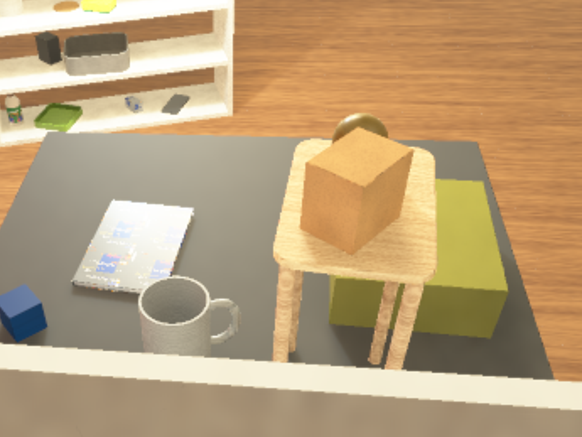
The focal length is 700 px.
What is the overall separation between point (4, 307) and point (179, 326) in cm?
24.2

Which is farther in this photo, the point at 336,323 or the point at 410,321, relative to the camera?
the point at 336,323

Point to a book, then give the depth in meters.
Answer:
(134, 247), 0.961 meters

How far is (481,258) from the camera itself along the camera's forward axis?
2.866 ft

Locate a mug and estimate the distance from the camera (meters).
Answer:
(176, 309), 0.813 meters

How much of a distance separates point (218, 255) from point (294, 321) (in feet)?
0.673

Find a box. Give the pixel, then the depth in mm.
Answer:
(355, 189), 524 mm

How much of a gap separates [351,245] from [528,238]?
185.0cm

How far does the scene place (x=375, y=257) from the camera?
55.7 centimetres

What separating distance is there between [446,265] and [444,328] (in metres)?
0.076

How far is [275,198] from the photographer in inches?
42.66

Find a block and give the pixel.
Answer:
(21, 312)

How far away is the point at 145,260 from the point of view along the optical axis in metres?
0.939

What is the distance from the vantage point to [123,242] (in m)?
0.968

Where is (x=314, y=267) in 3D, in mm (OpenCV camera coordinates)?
(17, 39, 547)

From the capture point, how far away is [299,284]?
0.772 m

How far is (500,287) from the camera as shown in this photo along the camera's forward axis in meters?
0.835

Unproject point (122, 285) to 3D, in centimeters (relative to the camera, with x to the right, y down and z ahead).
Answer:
(-21.9, 8.9, 89.7)

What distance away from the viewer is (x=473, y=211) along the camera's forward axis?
3.107 ft
